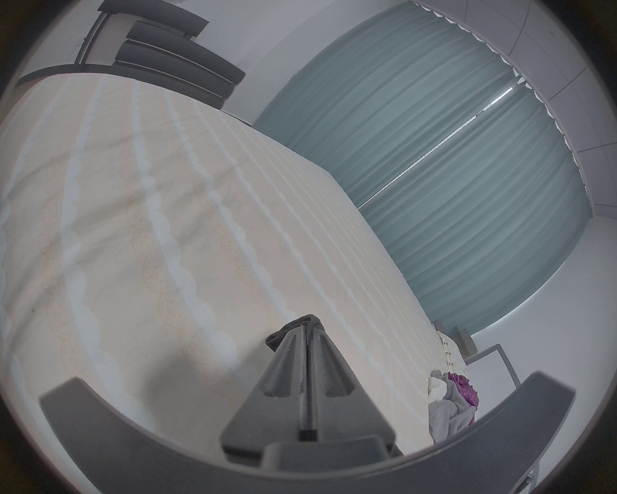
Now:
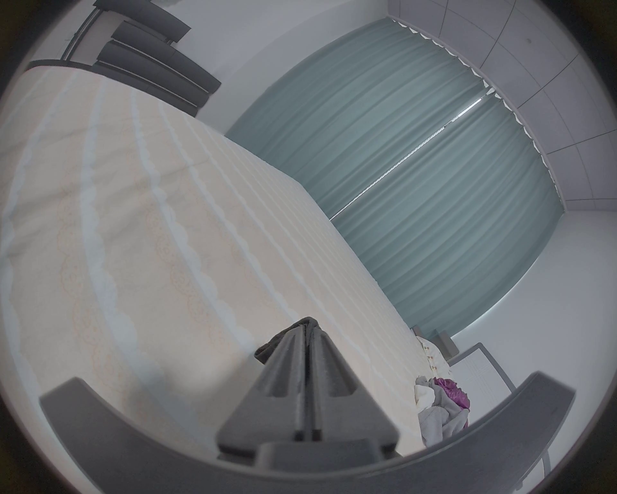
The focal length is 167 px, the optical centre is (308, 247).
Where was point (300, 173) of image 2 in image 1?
[330, 161]
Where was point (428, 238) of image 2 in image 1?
[458, 232]
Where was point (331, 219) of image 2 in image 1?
[360, 208]
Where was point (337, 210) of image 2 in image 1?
[367, 199]
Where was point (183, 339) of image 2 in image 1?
[249, 319]
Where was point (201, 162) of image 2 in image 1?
[243, 162]
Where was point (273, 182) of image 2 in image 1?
[306, 174]
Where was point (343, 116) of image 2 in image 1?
[372, 103]
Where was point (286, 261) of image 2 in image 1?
[322, 253]
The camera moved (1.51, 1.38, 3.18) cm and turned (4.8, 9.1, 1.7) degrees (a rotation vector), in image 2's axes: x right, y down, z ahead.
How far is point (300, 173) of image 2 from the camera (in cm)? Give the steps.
Same point in image 1: (330, 161)
Lens distortion: too large to triangulate
Depth ~ 146.8 cm
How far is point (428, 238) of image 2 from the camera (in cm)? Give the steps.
Same point in image 1: (458, 232)
Lens distortion: too large to triangulate
Depth ~ 122.2 cm
